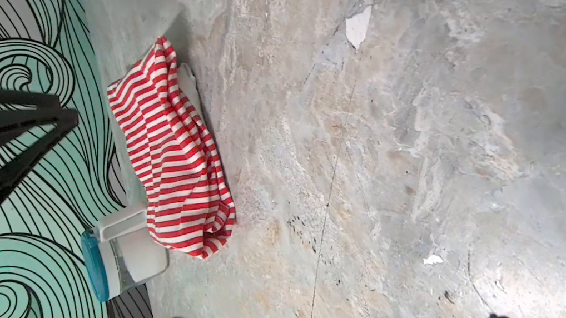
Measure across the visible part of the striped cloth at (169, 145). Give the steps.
True size ~ 18.0 cm
Edges: (142, 60), (204, 257)
Size in pixels = sqrt((204 - 142)**2 + (257 - 60)**2) = 207 px
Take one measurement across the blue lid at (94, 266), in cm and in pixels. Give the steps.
True size ~ 8.6 cm
Edges: (86, 230), (103, 301)
Size in pixels = sqrt((103 - 86)**2 + (301 - 230)**2) = 73 px
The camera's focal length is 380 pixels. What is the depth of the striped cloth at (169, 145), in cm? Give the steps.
Distance = focal length * true size / size in pixels = 380 * 18.0 / 207 = 33.0 cm
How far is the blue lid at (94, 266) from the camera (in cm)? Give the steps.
Distance = focal length * true size / size in pixels = 380 * 8.6 / 73 = 44.8 cm
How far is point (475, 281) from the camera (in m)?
0.166
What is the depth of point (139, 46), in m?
0.431
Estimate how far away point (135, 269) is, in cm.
46.8
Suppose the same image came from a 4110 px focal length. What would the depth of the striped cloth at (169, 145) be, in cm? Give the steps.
Distance = focal length * true size / size in pixels = 4110 * 18.0 / 207 = 357.4 cm
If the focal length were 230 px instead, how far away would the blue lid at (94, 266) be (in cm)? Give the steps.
Distance = focal length * true size / size in pixels = 230 * 8.6 / 73 = 27.1 cm
